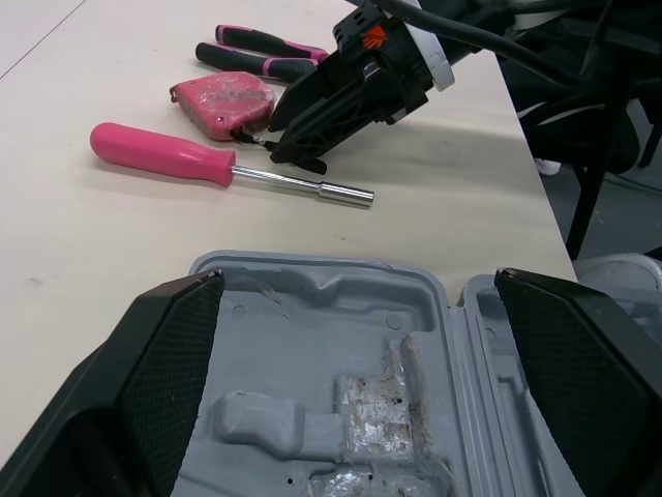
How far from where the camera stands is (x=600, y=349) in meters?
0.064

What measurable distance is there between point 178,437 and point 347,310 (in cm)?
12.6

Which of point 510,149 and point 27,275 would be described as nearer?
point 27,275

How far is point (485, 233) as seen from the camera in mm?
244

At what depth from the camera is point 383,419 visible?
163 millimetres

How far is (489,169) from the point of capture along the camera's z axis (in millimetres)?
283

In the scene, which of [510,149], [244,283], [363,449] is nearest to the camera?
[363,449]

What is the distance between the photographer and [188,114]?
284 mm

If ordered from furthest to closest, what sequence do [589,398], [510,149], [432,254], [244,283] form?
[510,149] → [432,254] → [244,283] → [589,398]

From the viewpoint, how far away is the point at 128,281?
20.2cm

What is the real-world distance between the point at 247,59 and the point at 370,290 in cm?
22.5

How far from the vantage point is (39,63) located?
1.035ft

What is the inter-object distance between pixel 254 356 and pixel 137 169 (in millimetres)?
152

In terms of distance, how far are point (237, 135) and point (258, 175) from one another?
0.139ft

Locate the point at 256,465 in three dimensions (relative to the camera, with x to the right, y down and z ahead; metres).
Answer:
(-0.027, 0.078, 0.149)

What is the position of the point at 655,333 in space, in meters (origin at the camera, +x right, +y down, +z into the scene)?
(0.164, 0.041, 0.201)

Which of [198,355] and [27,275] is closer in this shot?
[198,355]

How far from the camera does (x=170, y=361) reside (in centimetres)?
7.0

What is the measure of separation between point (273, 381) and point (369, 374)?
4.1 cm

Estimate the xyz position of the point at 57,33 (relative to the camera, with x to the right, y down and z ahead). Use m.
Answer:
(-0.235, -0.189, 0.345)

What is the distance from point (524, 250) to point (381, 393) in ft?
0.434

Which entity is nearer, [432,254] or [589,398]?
[589,398]

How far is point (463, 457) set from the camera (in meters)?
0.155
